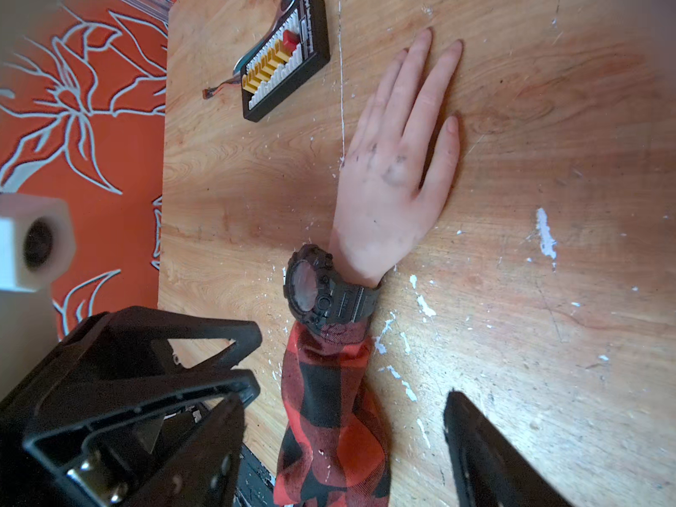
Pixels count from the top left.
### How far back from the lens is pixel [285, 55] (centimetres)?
30.5

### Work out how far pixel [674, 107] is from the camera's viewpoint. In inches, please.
5.1

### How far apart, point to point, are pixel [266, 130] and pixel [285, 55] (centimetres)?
8.8

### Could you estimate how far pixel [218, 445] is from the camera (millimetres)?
81

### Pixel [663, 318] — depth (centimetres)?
13.2

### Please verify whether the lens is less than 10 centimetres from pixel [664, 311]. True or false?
false

